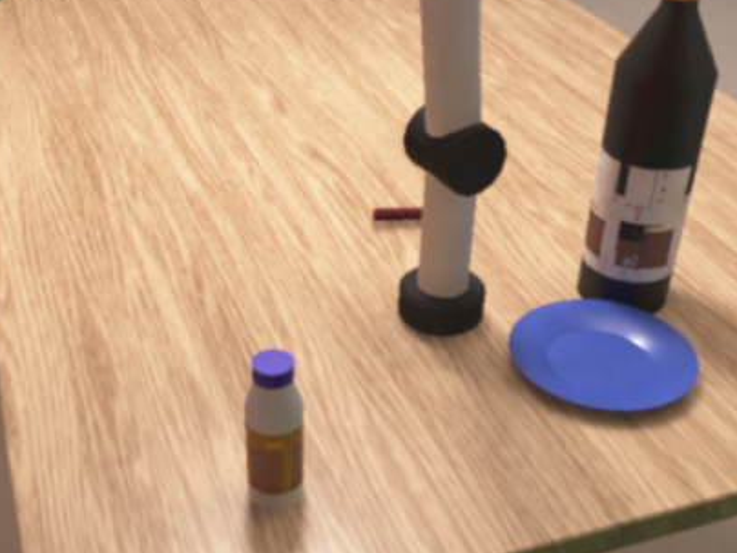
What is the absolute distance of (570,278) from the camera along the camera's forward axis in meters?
1.061

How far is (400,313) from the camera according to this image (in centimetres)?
98.1

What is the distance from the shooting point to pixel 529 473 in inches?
31.99

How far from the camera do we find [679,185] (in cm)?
93.5

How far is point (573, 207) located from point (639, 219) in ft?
0.801

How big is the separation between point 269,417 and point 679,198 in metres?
0.444

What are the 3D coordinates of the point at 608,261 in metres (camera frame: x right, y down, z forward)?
(0.225, -0.014, 0.983)

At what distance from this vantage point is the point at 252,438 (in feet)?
2.429

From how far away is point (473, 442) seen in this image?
0.842m

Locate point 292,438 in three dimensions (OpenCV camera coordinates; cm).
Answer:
(-5.4, 11.6, 74.0)

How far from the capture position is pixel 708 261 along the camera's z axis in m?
1.097

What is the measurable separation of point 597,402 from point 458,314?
0.153 m

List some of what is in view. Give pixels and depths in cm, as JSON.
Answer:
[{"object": "plate", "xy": [602, 354], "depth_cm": 94.3}, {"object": "bottle", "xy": [274, 431], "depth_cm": 73.0}]

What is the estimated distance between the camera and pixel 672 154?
914mm
